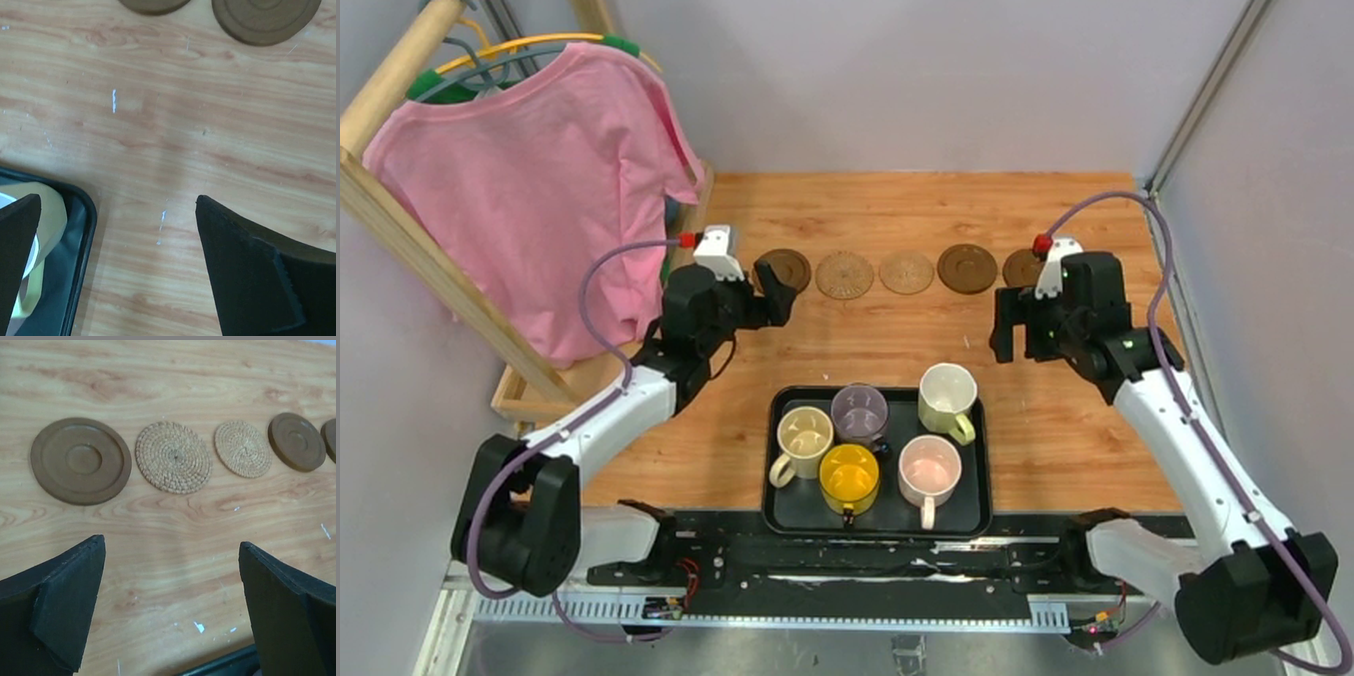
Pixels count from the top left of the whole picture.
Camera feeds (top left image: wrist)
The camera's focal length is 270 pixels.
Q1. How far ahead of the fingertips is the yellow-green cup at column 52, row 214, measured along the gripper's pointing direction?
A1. roughly 0.050 metres

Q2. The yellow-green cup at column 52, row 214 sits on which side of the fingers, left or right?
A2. left

